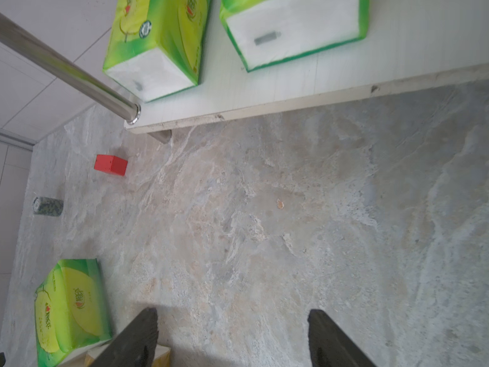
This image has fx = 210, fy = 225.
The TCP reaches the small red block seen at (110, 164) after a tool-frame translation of 22.7 cm to the left, 3.4 cm down and 31.0 cm forward.
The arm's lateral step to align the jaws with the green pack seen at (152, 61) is 8.4 cm to the left.
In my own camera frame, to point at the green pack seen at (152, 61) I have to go up.
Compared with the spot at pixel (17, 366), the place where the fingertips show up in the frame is higher.
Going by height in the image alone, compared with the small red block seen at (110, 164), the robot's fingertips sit lower.
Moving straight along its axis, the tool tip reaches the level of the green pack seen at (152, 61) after 18.9 cm.
